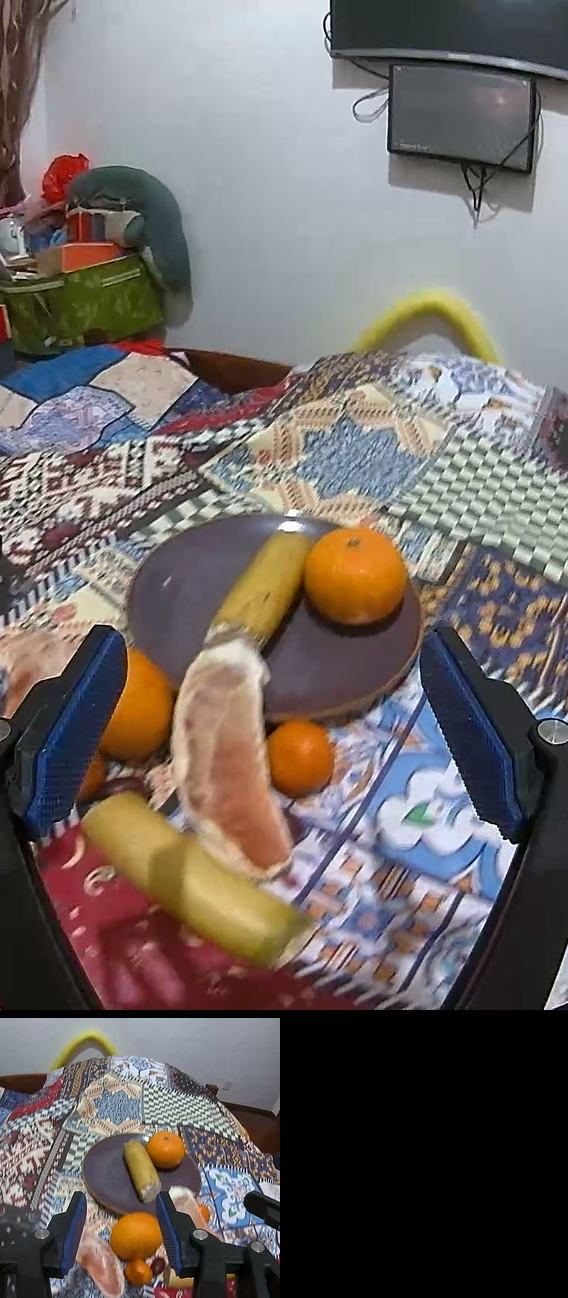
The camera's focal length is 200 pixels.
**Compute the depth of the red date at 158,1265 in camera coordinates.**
Approx. 0.217 m.

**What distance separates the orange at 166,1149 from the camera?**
Approx. 0.321 m.

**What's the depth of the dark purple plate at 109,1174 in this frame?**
Approx. 0.308 m.

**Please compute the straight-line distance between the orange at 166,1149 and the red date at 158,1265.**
Approx. 0.179 m.

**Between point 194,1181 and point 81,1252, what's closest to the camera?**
Point 81,1252.

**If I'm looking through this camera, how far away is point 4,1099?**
Approx. 0.688 m.

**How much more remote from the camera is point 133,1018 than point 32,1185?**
Approx. 0.869 m.

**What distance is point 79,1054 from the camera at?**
Approx. 1.251 m.

